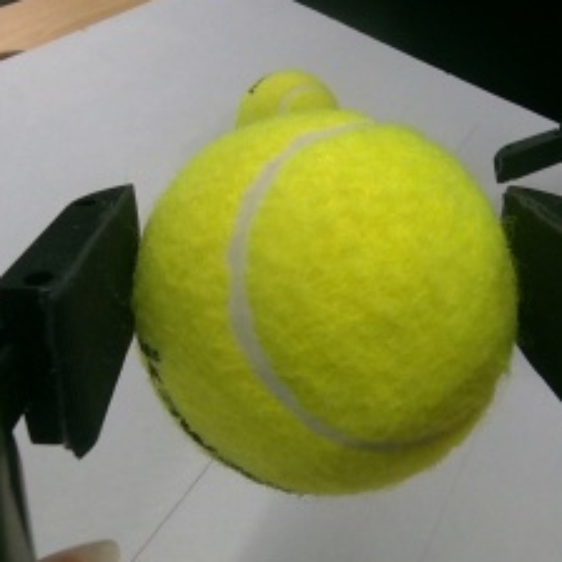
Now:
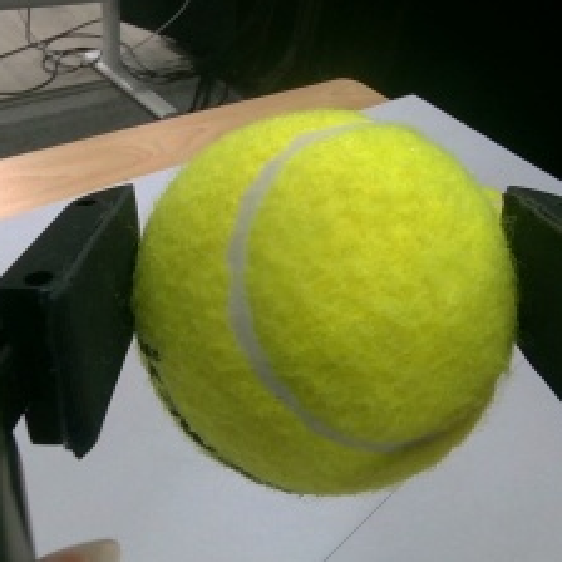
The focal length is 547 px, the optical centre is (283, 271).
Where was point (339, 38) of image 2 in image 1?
out of view
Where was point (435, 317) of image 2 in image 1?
moved
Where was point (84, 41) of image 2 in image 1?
out of view
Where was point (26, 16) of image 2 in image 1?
out of view
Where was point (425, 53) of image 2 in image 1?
out of view
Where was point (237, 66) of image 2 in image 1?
out of view
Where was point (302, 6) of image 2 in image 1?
out of view
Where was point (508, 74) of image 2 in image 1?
out of view
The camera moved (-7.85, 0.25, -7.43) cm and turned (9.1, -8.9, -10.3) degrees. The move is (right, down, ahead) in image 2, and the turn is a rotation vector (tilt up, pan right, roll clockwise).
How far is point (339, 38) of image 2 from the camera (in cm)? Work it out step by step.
Match in image 1: out of view, so can't triangulate
Estimated depth ≈ 162.2 cm
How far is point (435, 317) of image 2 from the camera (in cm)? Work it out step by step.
Match in image 1: it moved, so can't triangulate
Estimated depth ≈ 8.2 cm
